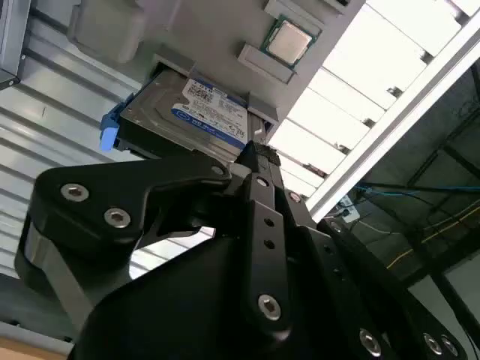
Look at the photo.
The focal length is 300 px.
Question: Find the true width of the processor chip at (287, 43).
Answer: ~35 mm

